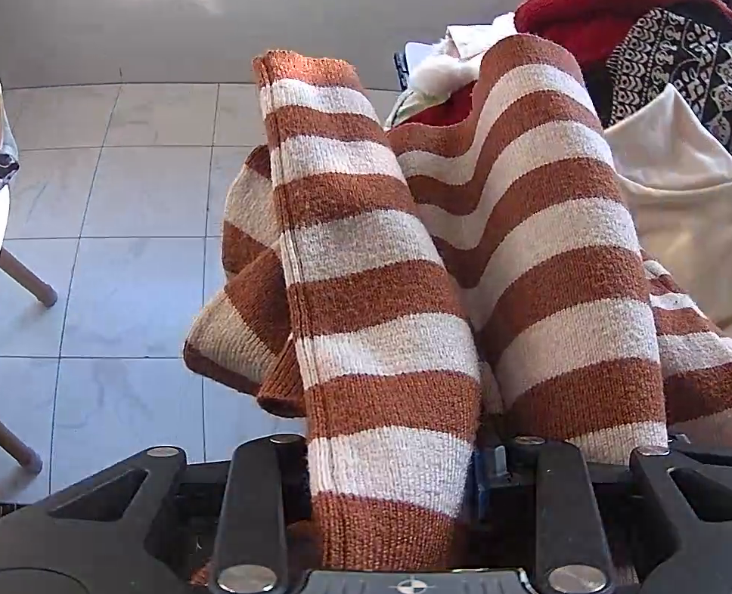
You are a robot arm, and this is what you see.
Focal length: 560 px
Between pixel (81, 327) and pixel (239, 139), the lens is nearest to pixel (81, 327).
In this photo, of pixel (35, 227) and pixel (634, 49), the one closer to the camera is pixel (634, 49).
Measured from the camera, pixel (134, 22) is 1355 millimetres away.
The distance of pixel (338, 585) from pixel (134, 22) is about 1655 millimetres.
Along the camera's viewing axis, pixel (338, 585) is 62 millimetres out.
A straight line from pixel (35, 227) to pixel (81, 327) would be 322 millimetres long.
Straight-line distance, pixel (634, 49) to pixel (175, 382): 951 millimetres.
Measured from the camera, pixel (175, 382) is 1050 millimetres away.
